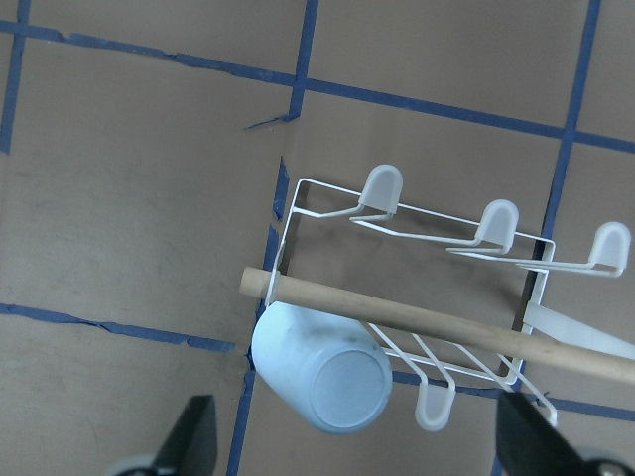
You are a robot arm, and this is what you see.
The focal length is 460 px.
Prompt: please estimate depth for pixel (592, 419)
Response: Roughly 42.2 centimetres.

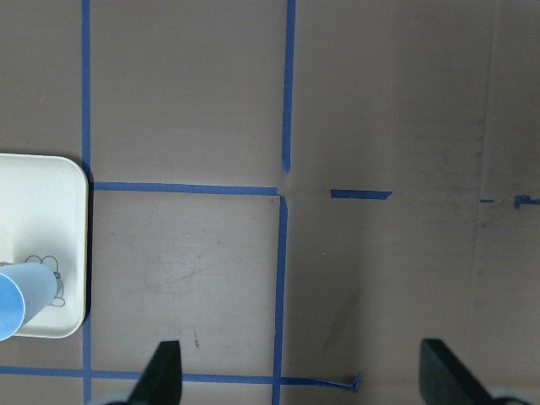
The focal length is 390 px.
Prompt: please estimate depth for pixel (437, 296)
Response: Roughly 48.5 centimetres.

